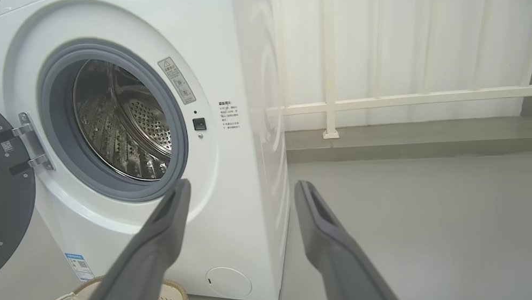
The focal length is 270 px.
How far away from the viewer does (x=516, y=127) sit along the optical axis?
1.128m

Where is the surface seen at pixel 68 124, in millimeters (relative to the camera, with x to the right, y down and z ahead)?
(-426, -55, 516)

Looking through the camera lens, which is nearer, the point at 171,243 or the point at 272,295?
the point at 171,243

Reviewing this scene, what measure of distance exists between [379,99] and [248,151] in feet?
2.872

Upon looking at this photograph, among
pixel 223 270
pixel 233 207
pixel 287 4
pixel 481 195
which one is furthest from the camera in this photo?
pixel 287 4

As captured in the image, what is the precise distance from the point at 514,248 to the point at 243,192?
2.280 feet

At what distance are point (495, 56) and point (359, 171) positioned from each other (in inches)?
26.63

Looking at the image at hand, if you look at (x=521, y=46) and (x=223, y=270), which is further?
(x=521, y=46)

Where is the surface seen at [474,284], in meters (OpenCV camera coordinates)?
(0.447, 0.289, 0.609)

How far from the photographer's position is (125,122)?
0.734 metres

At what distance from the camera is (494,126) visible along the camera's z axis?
1.155 meters

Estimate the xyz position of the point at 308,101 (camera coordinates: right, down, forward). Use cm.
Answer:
(18.7, -21.4, 119.8)

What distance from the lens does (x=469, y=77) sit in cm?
111.7

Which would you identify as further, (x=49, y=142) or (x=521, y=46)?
(x=521, y=46)

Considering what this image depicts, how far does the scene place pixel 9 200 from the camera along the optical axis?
45.7 cm

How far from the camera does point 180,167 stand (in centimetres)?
47.7

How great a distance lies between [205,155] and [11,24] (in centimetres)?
40.4

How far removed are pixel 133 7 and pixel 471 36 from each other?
3.976 ft

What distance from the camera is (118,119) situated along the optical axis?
71.1cm

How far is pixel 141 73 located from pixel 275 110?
1.060 feet

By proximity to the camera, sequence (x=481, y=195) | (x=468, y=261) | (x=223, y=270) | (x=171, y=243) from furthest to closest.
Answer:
(x=481, y=195) > (x=468, y=261) > (x=223, y=270) > (x=171, y=243)

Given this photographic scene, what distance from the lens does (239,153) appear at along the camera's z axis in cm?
42.9

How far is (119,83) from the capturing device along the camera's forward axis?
0.734 m
